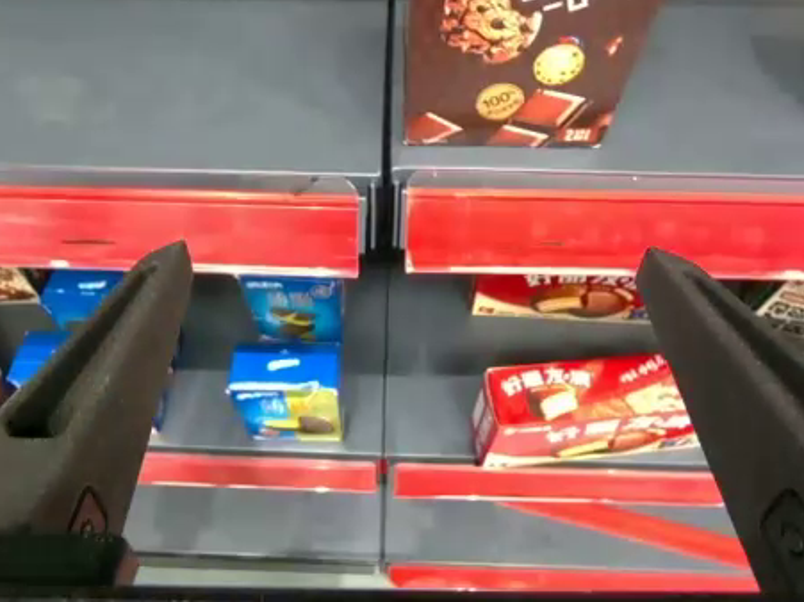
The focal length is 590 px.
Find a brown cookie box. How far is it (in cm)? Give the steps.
Pixel: (533, 50)
Edges: (405, 54), (637, 54)
Size in pixels = 637 − 405 = 232 px
True size ≈ 9.0 cm
Depth = focal length × true size / size in pixels = 590 × 9.0 / 232 = 22.9 cm
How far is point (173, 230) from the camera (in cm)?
28.5
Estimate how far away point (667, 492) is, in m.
0.593
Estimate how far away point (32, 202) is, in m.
0.277
